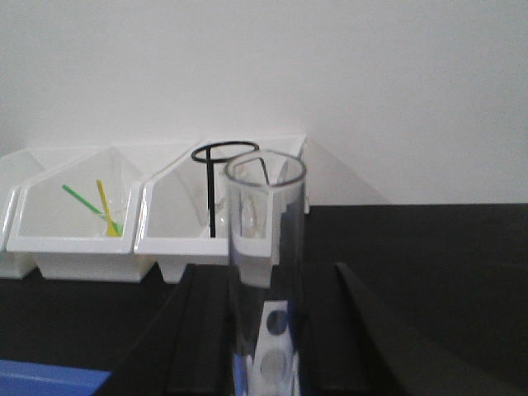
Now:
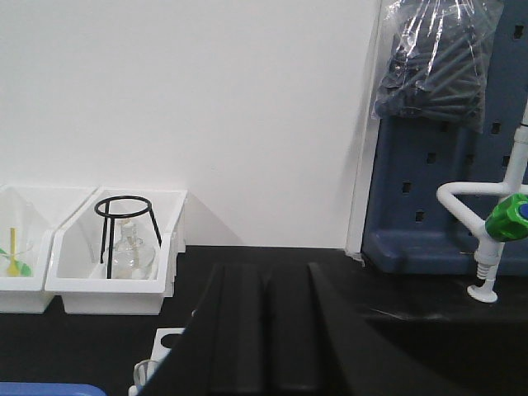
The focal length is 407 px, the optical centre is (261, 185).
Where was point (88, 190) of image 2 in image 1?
[190, 143]
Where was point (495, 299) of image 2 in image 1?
out of view
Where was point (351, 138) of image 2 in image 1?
out of view
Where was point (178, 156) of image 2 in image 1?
[292, 88]
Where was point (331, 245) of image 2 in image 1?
[523, 199]
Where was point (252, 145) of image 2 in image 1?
[392, 59]
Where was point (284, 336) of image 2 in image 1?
on the gripper
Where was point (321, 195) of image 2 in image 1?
[504, 124]
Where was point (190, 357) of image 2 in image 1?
on the gripper
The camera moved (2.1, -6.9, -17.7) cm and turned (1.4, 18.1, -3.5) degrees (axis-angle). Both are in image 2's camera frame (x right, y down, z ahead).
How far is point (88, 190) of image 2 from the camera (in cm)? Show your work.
Same point in image 1: (190, 143)
Lens distortion: small
Corrected for the turn = (190, 143) rotated by (-1.4, -18.1, 3.5) degrees = (48, 140)
Shift in y = 140 − 190 = -50 px
Pixels from centre = 140 − 185 = -45 px
Depth = (focal length × move down − pixels from centre × move ahead) / shift = (407 × (-6.9) − (-45) × (-17.7)) / (-50) = (-2808.3 − 796.5) / (-50) = -3604.8 / (-50) = 72.1 cm
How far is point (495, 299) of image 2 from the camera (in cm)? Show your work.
Same point in image 1: out of view, so can't triangulate
Depth by eye ≈ 65.6 cm
